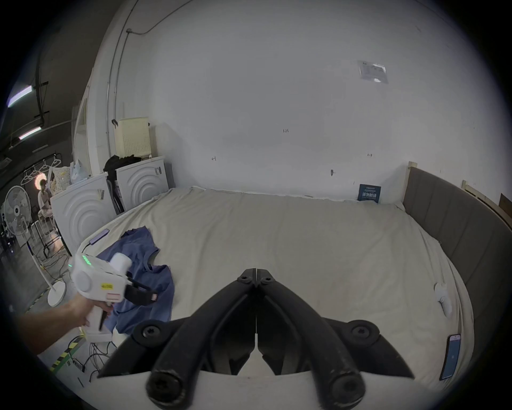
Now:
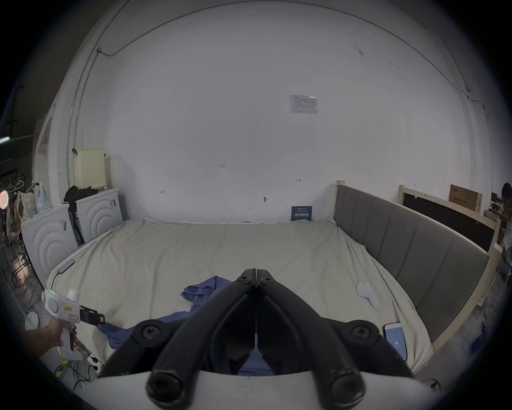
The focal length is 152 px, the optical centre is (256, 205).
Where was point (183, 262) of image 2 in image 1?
[239, 237]
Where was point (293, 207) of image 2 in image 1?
[361, 185]
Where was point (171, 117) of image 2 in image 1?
[223, 79]
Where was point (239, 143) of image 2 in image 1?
[305, 106]
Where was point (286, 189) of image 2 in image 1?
[356, 163]
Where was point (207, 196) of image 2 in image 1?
[266, 165]
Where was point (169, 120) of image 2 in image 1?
[221, 83]
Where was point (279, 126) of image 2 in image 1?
[349, 91]
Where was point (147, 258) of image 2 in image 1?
[194, 230]
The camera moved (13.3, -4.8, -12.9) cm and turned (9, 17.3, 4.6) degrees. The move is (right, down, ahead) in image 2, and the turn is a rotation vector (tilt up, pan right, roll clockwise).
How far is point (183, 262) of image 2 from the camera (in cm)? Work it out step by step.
In image 1: (239, 237)
Lens distortion: too large to triangulate
Depth by eye ≈ 66.9 cm
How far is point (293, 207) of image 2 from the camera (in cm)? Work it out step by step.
In image 1: (361, 185)
Lens distortion: too large to triangulate
Depth by eye ≈ 125.4 cm
